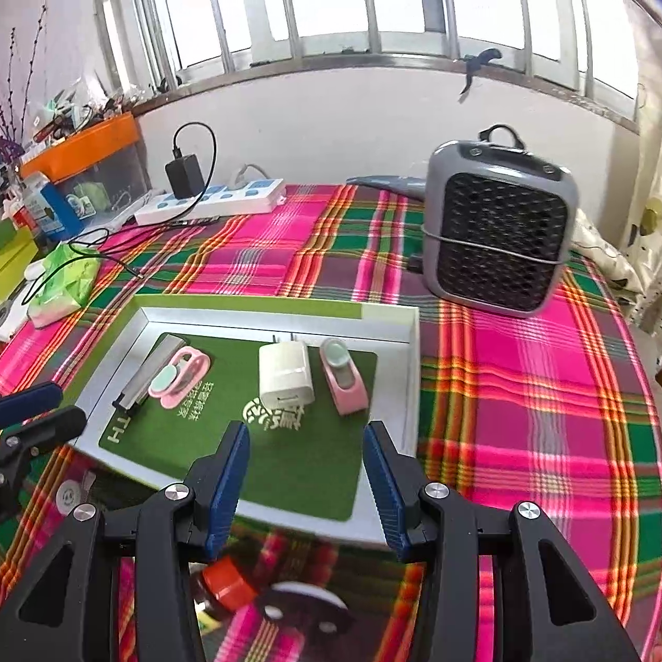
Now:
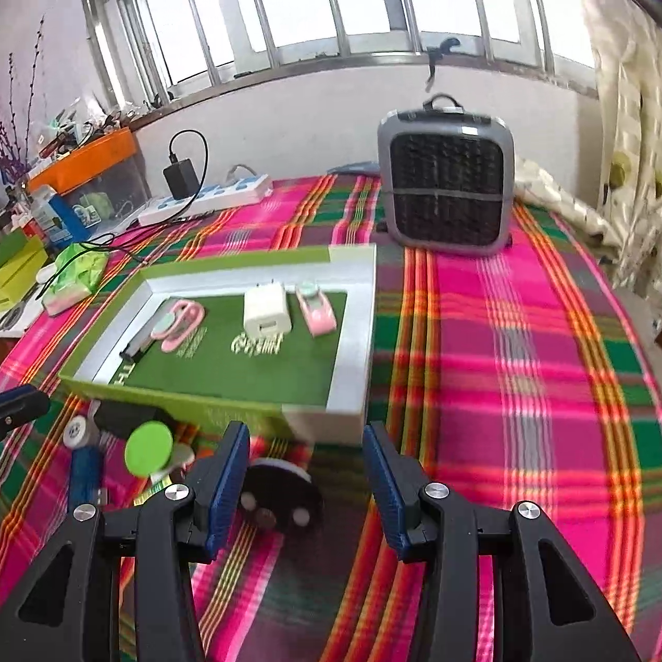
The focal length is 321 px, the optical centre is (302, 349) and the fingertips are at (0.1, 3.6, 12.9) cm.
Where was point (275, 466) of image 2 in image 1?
[303, 593]
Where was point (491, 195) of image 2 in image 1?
[547, 257]
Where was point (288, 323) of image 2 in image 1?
[310, 394]
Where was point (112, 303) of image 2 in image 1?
[104, 334]
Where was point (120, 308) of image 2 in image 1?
[113, 341]
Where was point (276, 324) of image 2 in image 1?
[298, 397]
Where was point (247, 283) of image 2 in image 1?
[261, 328]
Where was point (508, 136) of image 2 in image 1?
[574, 191]
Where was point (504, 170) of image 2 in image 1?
[565, 231]
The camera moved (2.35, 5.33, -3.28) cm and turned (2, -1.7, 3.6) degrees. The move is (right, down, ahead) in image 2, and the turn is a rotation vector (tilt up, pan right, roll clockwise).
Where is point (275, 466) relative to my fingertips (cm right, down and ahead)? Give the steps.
In image 1: (303, 593)
Lens distortion: too large to triangulate
Depth ~ 13.3 cm
Right of the camera ~ -1.2 cm
Down from the camera ~ 5.1 cm
Offset = (right, down, depth) - fingertips = (-1.2, 5.1, 13.3) - (0.1, 3.6, 12.9) = (-1.3, 1.5, 0.4) cm
Is that point where the fingertips would close? maybe
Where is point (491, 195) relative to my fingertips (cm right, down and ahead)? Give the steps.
In image 1: (547, 257)
Lens distortion: too large to triangulate
Depth ~ 20.1 cm
Right of the camera ~ 15.0 cm
Down from the camera ~ -12.3 cm
Offset = (right, down, depth) - fingertips = (15.0, -12.3, 20.1) - (0.1, 3.6, 12.9) = (14.9, -15.9, 7.2) cm
Is that point where the fingertips would close? no
